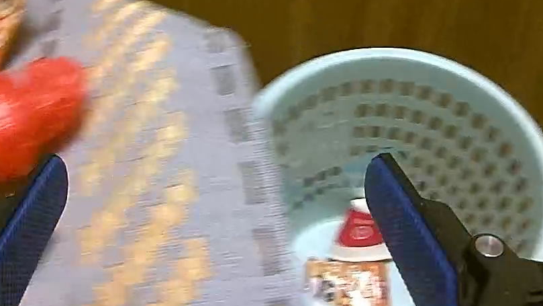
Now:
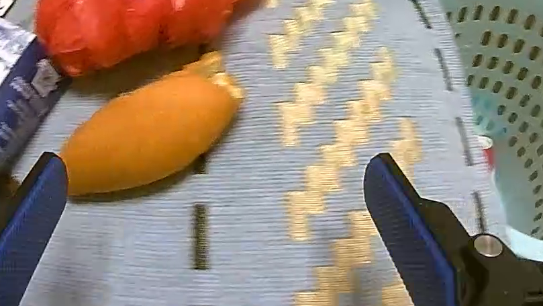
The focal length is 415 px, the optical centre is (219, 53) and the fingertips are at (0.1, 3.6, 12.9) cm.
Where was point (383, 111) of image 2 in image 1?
[174, 233]
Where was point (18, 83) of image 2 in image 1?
out of view
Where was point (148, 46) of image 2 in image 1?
out of view
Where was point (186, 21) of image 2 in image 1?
out of view
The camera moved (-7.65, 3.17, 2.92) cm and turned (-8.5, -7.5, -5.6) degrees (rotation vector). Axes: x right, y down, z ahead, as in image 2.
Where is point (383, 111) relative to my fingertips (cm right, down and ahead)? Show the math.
Match in image 1: (174, 233)
Lens distortion: too large to triangulate
Depth ≈ 17.1 cm
Right of the camera ≈ 7.2 cm
Down from the camera ≈ 2.6 cm
Offset = (right, down, depth) − fingertips = (7.2, 2.6, 17.1) − (0.1, 3.6, 12.9) = (7.1, -1.0, 4.2) cm
Is that point where the fingertips would close? no
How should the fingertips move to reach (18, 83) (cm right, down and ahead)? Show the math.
Match in image 1: out of view, so can't triangulate
Depth ≈ 16.9 cm
Right of the camera ≈ -8.9 cm
Down from the camera ≈ 1.3 cm
Offset = (right, down, depth) − fingertips = (-8.9, 1.3, 16.9) − (0.1, 3.6, 12.9) = (-9.0, -2.3, 4.0) cm
Is that point where the fingertips would close? no
